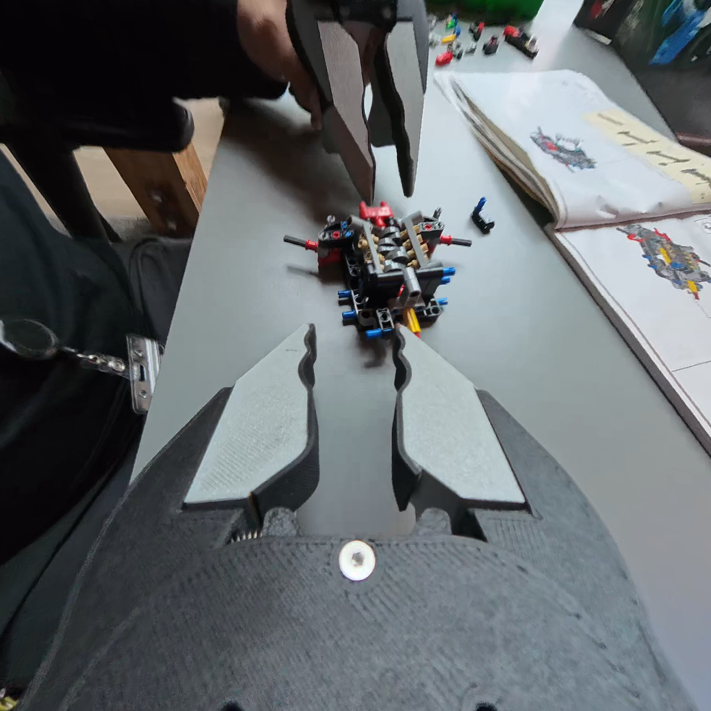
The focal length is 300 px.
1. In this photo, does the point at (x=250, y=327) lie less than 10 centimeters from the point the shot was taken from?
No.
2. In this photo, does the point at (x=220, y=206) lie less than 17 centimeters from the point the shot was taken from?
No.
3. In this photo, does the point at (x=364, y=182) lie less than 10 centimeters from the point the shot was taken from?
No.
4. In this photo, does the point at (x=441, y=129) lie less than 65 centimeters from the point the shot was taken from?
Yes.
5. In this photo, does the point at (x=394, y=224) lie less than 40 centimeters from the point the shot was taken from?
Yes.
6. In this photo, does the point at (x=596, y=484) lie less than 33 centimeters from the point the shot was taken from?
Yes.
